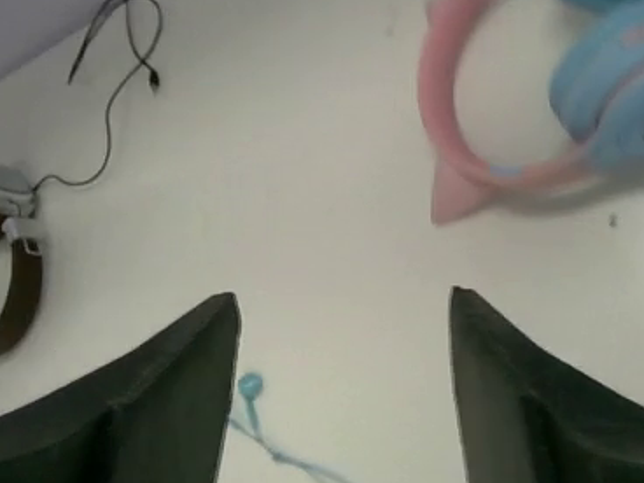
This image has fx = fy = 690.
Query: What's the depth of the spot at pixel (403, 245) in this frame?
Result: 46.3 centimeters
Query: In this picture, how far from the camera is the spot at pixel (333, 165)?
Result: 51.7 centimeters
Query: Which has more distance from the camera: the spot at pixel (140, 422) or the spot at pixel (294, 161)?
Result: the spot at pixel (294, 161)
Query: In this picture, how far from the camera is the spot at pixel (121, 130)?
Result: 68.8 centimeters
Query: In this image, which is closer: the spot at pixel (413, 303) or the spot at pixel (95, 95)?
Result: the spot at pixel (413, 303)
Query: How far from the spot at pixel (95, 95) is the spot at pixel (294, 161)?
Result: 30.2 centimeters
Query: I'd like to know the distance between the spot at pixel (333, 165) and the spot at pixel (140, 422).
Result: 43.8 centimeters
